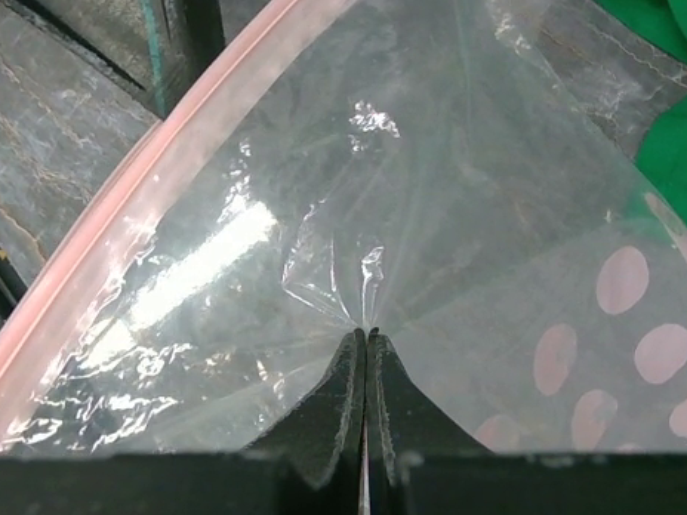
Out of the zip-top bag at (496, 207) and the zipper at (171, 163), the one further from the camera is the zip-top bag.
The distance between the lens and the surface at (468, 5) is 31.7 centimetres.
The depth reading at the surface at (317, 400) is 10.0 centimetres.
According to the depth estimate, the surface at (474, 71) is 32.2 centimetres from the camera.
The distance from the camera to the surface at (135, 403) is 32.2 centimetres.
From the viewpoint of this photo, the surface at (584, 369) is 30.4 centimetres away.
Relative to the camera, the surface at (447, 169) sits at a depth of 32.2 centimetres.
